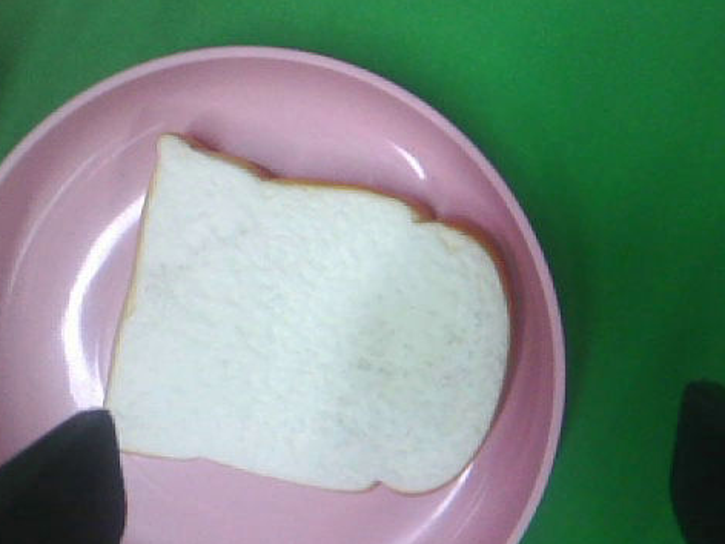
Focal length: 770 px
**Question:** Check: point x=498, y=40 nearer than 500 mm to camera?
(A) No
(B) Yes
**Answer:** B

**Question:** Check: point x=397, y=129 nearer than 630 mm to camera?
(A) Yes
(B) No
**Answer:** A

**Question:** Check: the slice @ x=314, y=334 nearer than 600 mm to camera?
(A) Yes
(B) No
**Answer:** A

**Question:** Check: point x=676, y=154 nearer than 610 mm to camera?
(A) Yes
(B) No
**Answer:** A

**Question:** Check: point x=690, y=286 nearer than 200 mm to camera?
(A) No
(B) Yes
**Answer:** A

